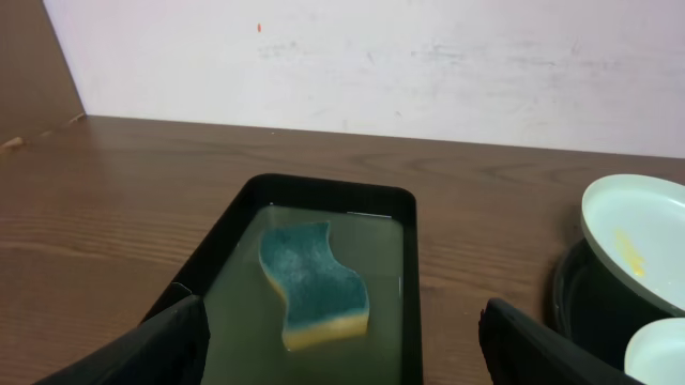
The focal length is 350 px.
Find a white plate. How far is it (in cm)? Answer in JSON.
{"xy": [634, 203], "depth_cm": 37.9}
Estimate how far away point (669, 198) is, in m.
0.38
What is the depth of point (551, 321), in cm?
29.1
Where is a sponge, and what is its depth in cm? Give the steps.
Position in the image: (319, 288)
Edges: (279, 292), (353, 271)
Span in pixels = √((353 - 279)² + (292 - 271)²) = 77 px
Physical span ≈ 6.2 cm
Distance = focal length · physical span / span in pixels = 350 · 6.2 / 77 = 28.2 cm
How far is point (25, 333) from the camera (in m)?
0.26
